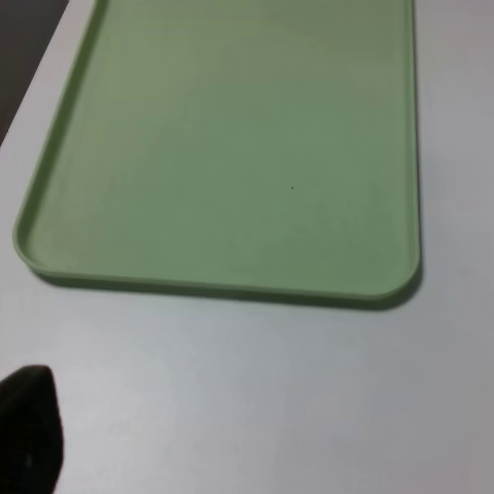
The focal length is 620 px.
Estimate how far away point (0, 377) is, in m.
0.368
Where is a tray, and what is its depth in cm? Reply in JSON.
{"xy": [228, 151], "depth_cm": 45.7}
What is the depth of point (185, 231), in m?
0.420
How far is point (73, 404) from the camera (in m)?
0.358
